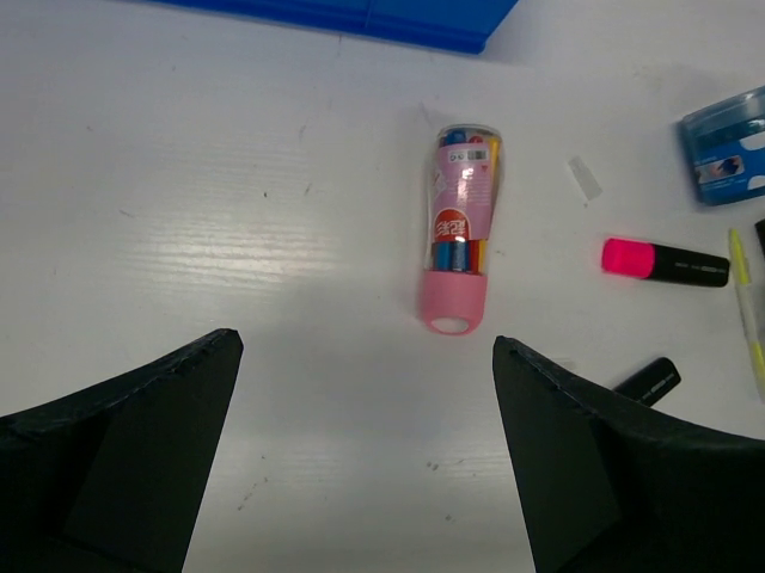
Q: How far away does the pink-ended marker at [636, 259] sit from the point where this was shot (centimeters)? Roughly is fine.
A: 34
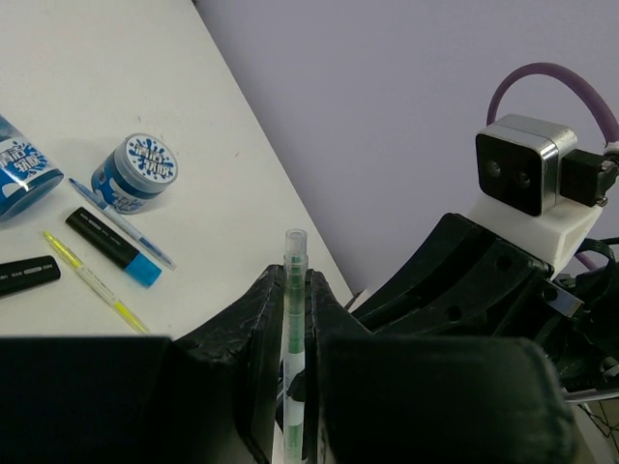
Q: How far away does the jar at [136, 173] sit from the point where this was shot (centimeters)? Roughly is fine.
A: 38
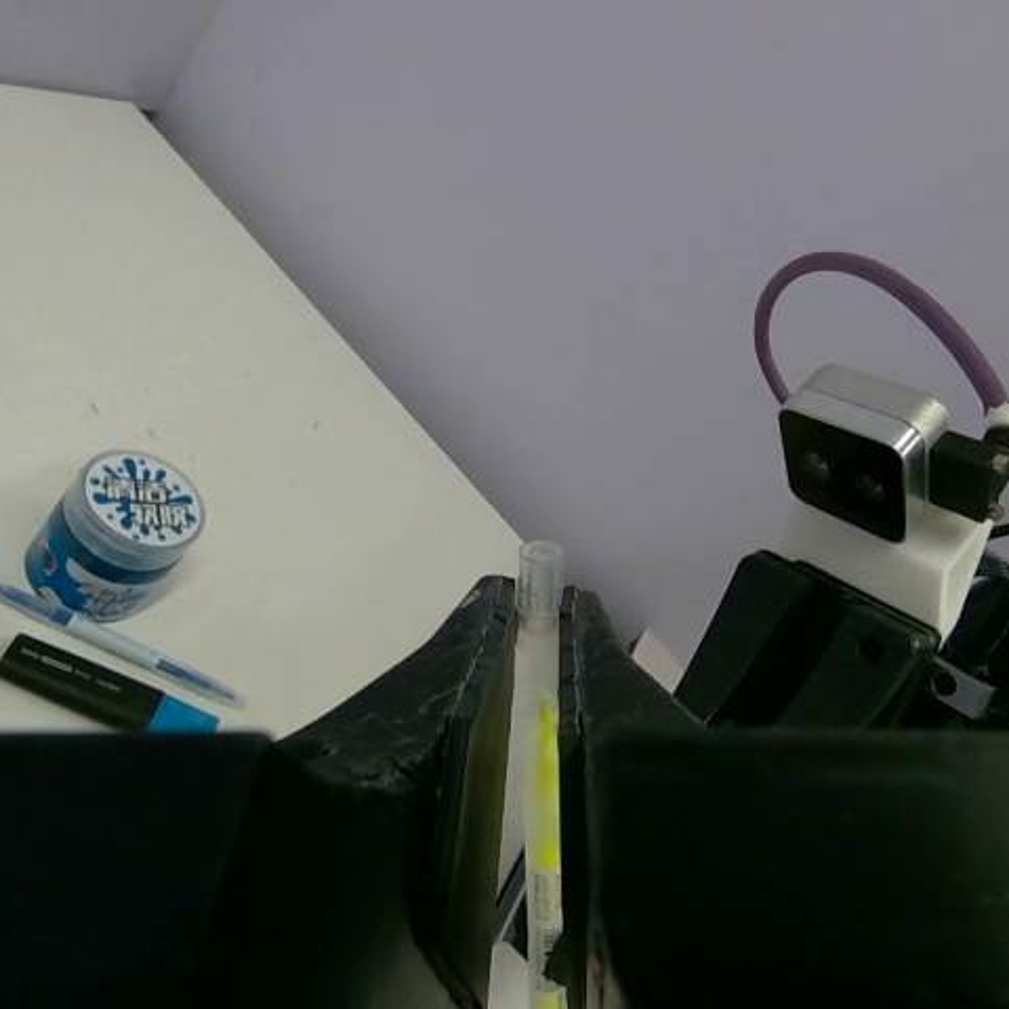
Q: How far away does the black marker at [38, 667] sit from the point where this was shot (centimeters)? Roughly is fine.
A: 39
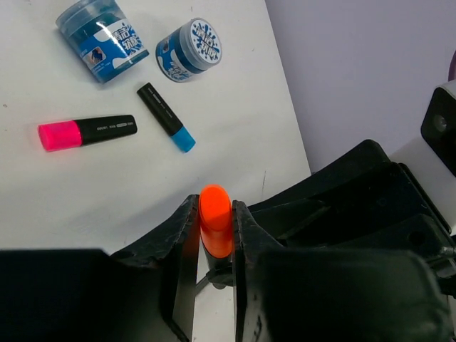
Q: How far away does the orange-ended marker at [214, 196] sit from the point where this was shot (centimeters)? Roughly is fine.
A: 13
